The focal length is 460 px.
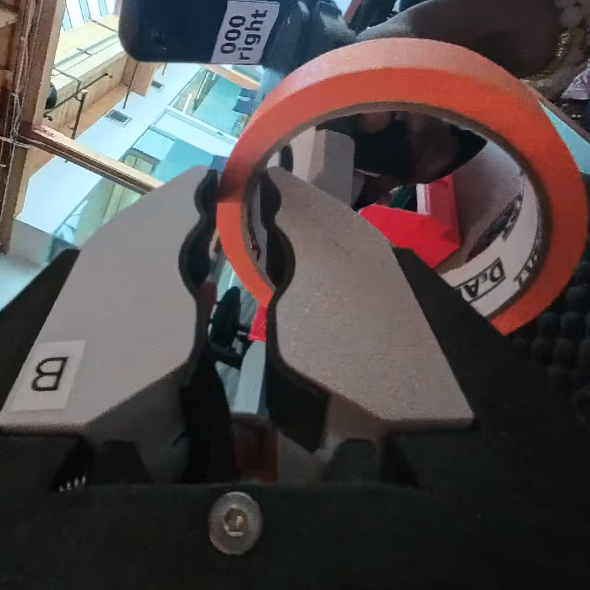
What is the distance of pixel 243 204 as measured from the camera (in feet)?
0.422

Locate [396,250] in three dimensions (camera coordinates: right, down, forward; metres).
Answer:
(0.020, -0.010, 0.097)

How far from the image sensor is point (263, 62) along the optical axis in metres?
0.245

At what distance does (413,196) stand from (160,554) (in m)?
0.507

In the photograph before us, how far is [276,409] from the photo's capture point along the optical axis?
0.082m

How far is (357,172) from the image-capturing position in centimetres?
17.4

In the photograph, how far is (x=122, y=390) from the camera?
0.224ft

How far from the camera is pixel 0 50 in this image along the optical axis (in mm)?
3870

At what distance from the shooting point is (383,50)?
0.106 metres

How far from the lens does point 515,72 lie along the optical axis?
0.791 feet

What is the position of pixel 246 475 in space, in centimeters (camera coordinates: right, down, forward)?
(-4.7, 15.4, 45.1)

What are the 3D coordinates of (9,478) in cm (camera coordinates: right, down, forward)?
(-3.6, 2.2, 5.9)

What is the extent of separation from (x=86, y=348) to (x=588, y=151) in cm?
36.6

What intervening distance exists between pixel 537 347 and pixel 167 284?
0.891 ft

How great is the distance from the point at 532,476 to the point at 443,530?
0.017 metres

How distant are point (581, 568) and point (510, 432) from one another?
15mm

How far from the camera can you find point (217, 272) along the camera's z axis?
2.835 meters
